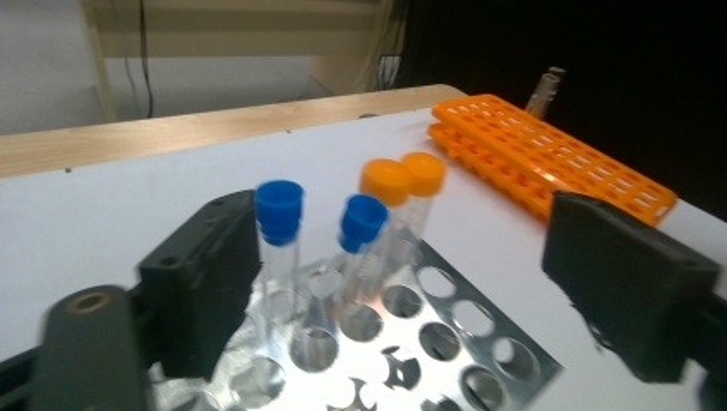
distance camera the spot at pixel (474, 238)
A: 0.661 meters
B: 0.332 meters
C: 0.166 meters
B
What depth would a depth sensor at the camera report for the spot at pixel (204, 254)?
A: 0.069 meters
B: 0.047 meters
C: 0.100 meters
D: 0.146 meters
A
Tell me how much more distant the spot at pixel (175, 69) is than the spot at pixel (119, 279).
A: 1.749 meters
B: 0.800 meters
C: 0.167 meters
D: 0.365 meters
A
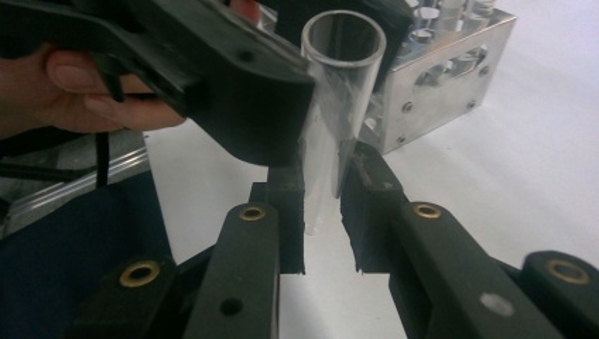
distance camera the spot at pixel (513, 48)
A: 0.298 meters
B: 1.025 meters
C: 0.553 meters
A
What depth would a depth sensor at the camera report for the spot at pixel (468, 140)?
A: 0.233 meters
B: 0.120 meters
A
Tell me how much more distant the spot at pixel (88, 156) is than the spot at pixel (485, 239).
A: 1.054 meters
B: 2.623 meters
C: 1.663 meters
A
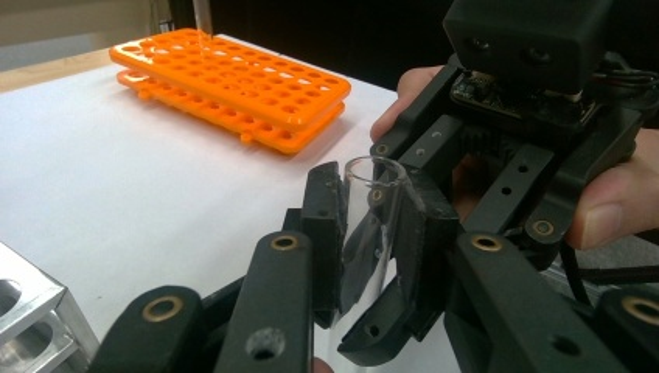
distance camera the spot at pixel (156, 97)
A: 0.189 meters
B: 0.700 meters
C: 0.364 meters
C
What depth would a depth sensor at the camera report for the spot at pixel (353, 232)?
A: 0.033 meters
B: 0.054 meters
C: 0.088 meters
C
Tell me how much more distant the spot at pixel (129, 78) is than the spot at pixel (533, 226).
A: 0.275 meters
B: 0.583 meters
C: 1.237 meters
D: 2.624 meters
A
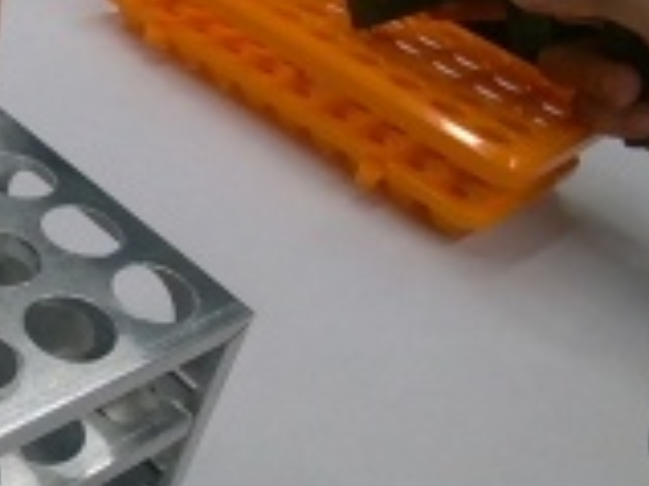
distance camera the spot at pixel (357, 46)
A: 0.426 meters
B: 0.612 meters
A
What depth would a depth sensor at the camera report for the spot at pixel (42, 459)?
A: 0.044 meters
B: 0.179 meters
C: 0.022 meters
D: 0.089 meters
B
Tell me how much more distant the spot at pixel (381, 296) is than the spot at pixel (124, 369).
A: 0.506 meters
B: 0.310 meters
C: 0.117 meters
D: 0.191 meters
D
